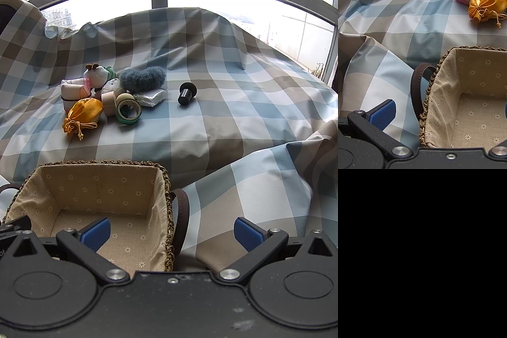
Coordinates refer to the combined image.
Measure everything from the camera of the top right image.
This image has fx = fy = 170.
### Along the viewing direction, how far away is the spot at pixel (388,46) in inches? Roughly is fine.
13 in

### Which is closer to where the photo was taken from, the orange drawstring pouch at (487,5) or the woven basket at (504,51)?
The woven basket

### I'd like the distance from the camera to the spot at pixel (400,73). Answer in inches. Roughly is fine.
11 in

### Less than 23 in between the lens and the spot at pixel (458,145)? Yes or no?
Yes

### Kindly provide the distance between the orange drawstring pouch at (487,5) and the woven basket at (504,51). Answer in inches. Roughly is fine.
5 in

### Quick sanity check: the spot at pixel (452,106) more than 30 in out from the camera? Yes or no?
No

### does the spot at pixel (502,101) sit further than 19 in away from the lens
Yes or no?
No

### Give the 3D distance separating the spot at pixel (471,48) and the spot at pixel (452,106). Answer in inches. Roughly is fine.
4 in

